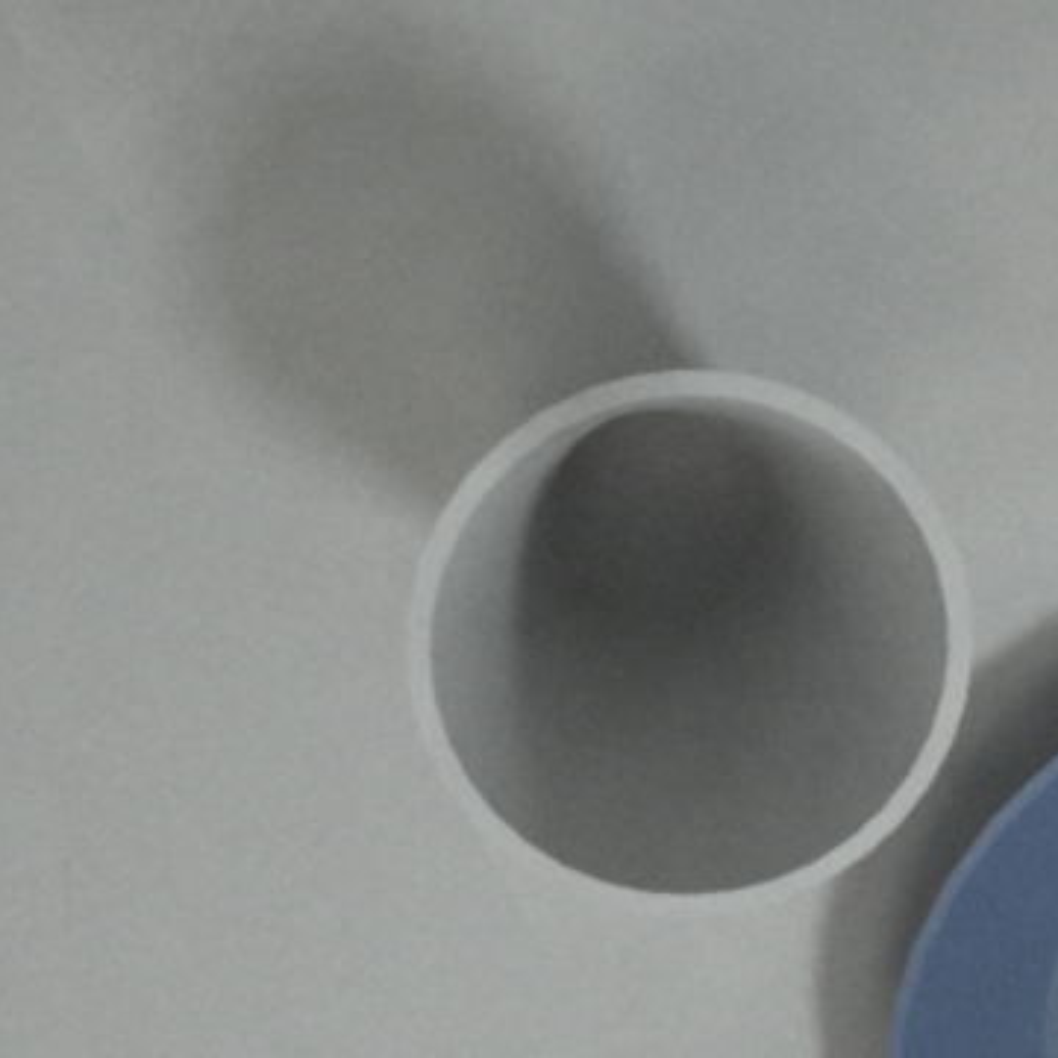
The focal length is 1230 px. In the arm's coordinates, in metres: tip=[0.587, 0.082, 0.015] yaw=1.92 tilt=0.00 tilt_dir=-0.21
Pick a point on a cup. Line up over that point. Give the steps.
Cup: at (689, 642)
Spot straight below the gripper: (546, 702)
Error right in the picture: about 0.026 m
Error up in the picture: about -0.003 m
Picture right, in the arm's axes = (cos(yaw), sin(yaw)) = (cos(1.92), sin(1.92)) = (-0.342, 0.940)
Picture up, in the arm's axes = (-sin(yaw), cos(yaw)) = (-0.940, -0.342)
Move = error right * picture right + error up * picture up = 0.026 * (-0.342, 0.940) + (-0.003) * (-0.940, -0.342) = (-0.006, 0.025) m
Target = tip + move = (0.587, 0.082) + (-0.006, 0.025) = (0.581, 0.107) m
Distance to move = sqrt((-0.006)^2 + 0.025^2) = 0.026 m
Lined up before the move (within 0.02 m)? 0.026 >= 0.02, so no
